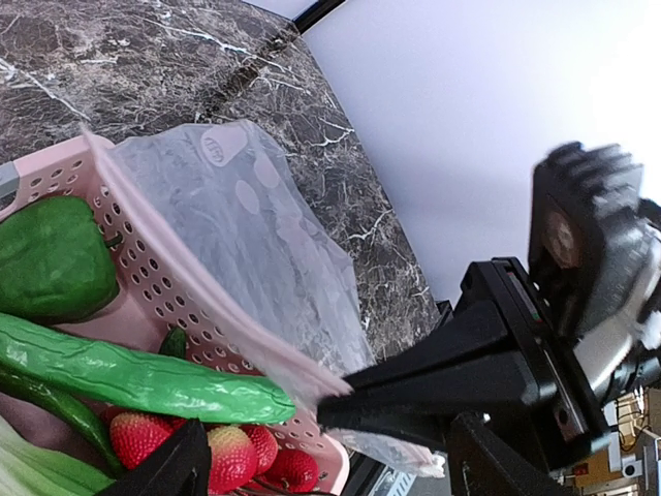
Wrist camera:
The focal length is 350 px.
Could you check if the green pepper seen at x=52, y=258 is closer to the camera than 3 inches?
1: Yes 2: No
Answer:
2
How far do you reckon the long cucumber seen at x=135, y=376 is from pixel x=562, y=344?
1: 14 inches 2: 8 inches
Answer:
2
What is the distance between the camera and the long cucumber seen at x=135, y=376?
1: 6 inches 2: 4 inches 3: 10 inches 4: 17 inches
Answer:
1
Say whether pixel x=562, y=344 sits closer to the lens than pixel x=14, y=266 does.
1: No 2: Yes
Answer:
2
Could you estimate how far pixel x=600, y=87 is from the camera?
1: 19 inches 2: 84 inches 3: 39 inches 4: 9 inches
Answer:
1
